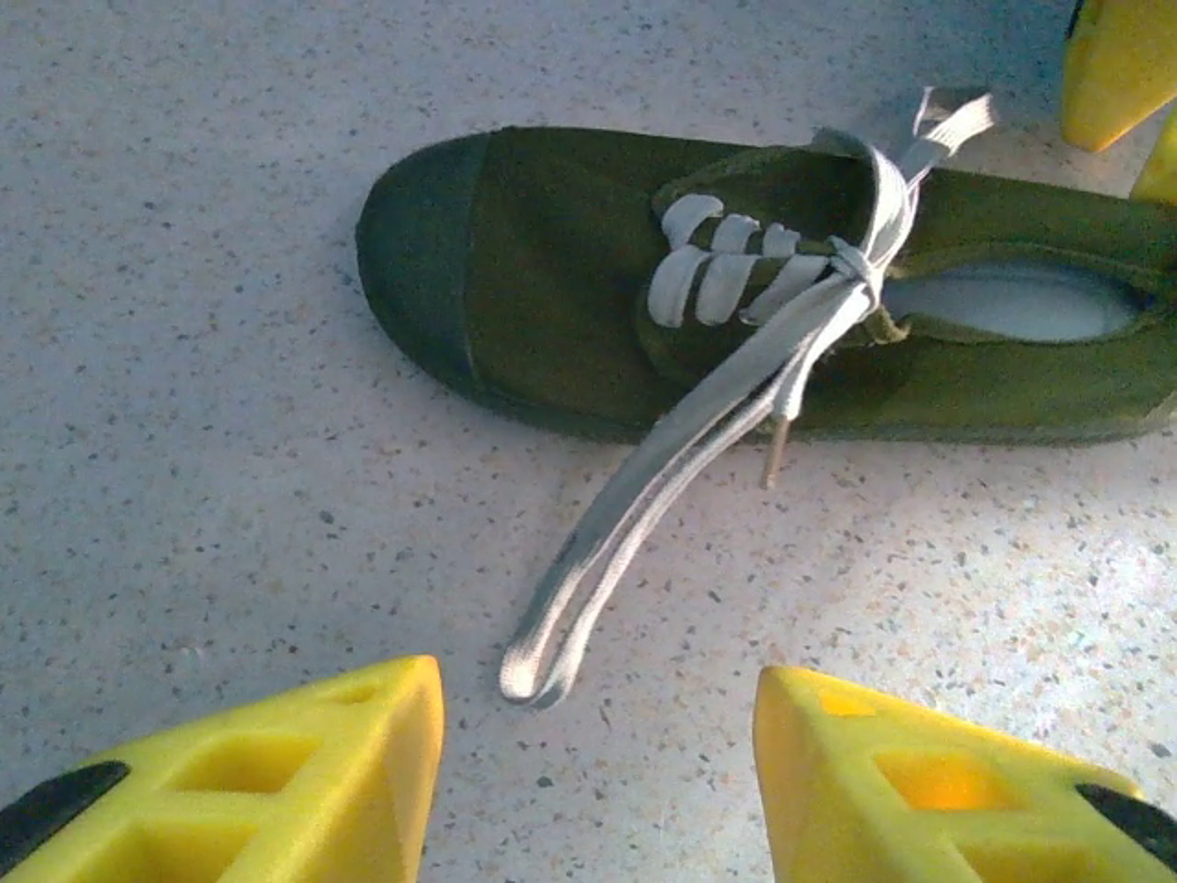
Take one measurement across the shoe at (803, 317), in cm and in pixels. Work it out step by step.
True size ≈ 19.1 cm
Edge pixels: (515, 417), (1141, 202)
Apparent size = √((1141 - 515)² + (417 - 202)²) = 662 px
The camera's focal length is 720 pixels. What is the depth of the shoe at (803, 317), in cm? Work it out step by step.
Depth = focal length × true size / apparent size = 720 × 19.1 / 662 = 20.8 cm
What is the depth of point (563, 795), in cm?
20.4
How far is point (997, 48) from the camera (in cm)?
27.4
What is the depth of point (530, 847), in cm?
20.1
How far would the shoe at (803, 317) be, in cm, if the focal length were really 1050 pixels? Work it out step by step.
Depth = focal length × true size / apparent size = 1050 × 19.1 / 662 = 30.3 cm
